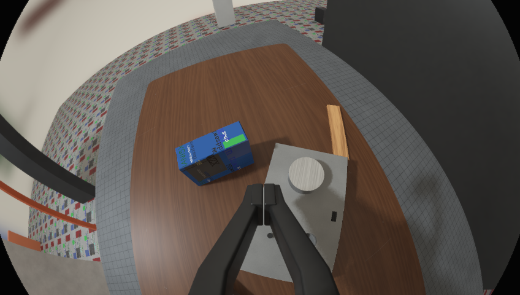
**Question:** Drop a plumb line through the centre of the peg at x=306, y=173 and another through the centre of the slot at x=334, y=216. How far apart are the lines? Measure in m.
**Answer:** 0.05

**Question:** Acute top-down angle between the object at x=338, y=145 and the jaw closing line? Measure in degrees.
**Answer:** 83

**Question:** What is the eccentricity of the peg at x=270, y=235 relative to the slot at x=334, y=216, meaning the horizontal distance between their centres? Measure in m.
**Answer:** 0.06

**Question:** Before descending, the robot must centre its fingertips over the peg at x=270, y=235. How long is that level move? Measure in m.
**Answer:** 0.03

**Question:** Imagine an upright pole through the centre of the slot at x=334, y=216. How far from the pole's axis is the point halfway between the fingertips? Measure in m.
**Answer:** 0.07

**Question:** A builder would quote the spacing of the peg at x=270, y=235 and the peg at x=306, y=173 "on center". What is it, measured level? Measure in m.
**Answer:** 0.07

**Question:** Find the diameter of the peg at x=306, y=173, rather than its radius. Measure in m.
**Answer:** 0.03

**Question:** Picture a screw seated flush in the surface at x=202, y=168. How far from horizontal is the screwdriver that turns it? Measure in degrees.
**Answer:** 0

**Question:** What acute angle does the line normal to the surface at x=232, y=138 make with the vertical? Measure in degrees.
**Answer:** 0

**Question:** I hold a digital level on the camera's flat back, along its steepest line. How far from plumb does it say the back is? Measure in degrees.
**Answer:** 59

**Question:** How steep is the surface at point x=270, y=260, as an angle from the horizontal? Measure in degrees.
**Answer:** 0

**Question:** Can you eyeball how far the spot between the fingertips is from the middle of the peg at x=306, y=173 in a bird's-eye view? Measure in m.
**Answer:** 0.05

